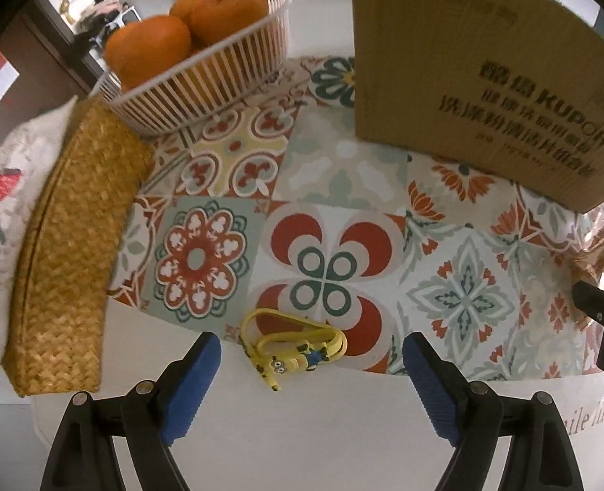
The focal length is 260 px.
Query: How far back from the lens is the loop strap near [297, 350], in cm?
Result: 12 cm
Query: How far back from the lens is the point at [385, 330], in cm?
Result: 14 cm
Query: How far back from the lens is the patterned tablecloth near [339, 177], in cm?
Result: 18 cm
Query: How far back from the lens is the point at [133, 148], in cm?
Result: 20 cm
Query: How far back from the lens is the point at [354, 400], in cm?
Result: 13 cm
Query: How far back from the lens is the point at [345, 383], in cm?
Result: 13 cm
